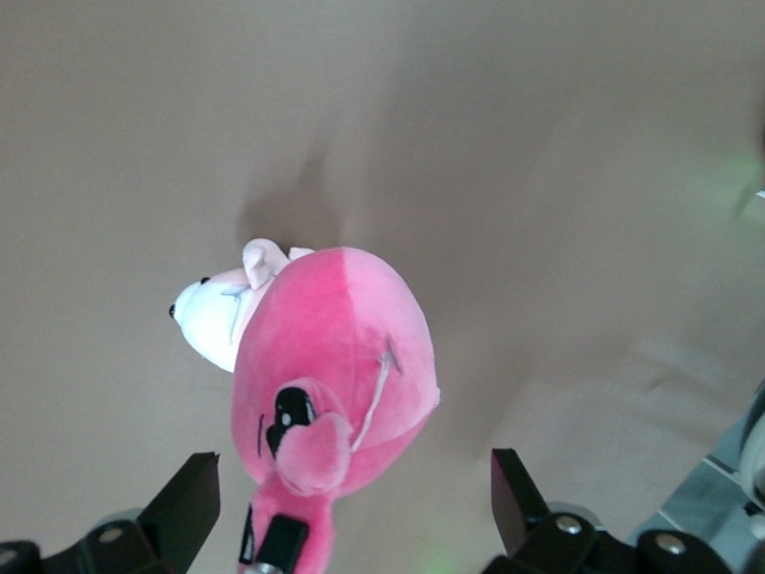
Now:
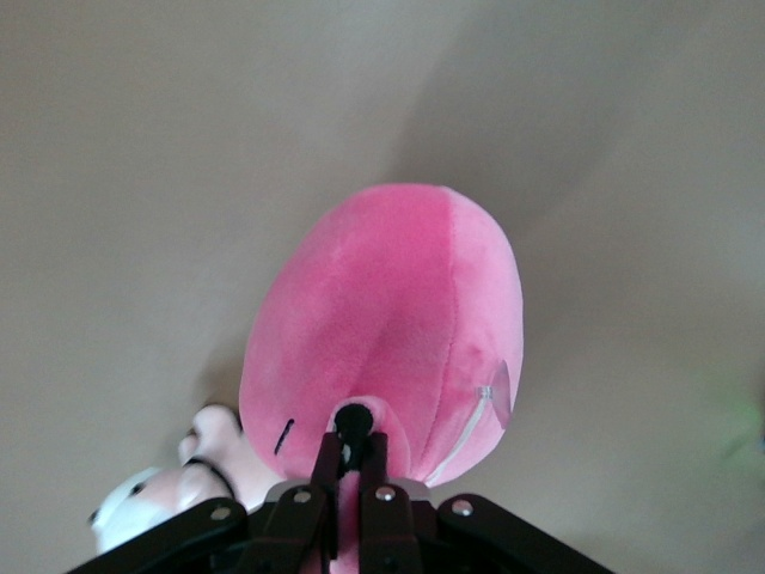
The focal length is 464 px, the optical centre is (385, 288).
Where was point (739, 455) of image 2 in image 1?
[749, 208]
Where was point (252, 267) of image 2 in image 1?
[273, 84]
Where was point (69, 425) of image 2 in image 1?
[129, 290]
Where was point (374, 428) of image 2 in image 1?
moved
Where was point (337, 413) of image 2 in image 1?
moved
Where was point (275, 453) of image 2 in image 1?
moved
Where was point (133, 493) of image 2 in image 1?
[202, 283]
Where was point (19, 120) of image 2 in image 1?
out of view
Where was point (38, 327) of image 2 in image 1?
[90, 186]
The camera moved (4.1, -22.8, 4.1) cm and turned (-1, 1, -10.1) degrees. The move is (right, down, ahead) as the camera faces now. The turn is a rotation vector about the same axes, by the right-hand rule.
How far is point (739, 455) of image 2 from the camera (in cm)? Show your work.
In image 1: (749, 208)
Lens distortion: small
Without the rotation = (749, 208) rotated by (1, -1, 10.1) degrees = (746, 265)
Disparity in y = 265 - 455 = -190 px
Pixels from centre = 265 - 288 = -23 px
Depth = (focal length * move down - pixels from centre * move ahead) / disparity = (464 * (-22.8) - (-23) * 4.1) / (-190) = (-10579.2 - (-94.3)) / (-190) = -10484.9 / (-190) = 55.2 cm
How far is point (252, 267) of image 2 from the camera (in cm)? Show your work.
In image 1: (273, 84)
Lens distortion: small
Without the rotation = (273, 84) rotated by (1, -1, 10.1) degrees = (302, 56)
Disparity in y = 56 - 267 = -211 px
Pixels from centre = 56 - 288 = -232 px
Depth = (focal length * move down - pixels from centre * move ahead) / disparity = (464 * (-22.8) - (-232) * 4.1) / (-211) = (-10579.2 - (-951.2)) / (-211) = -9628 / (-211) = 45.6 cm
